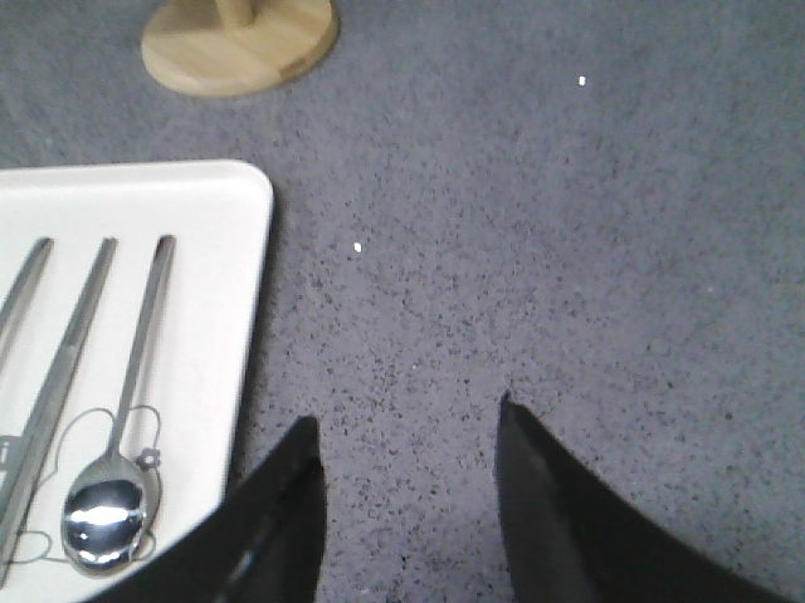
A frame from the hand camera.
| in-plane offset from the tool axis to the wooden mug stand at 205,47 (centimetres; positive means right and down) | [-15.0, -7.5] |
| gap fingertips the spoon handle at 164,256 (centimetres) | 28.2 |
| tool tip to the wooden mug stand at 205,47 along axis (centimetres) | 40.1 |
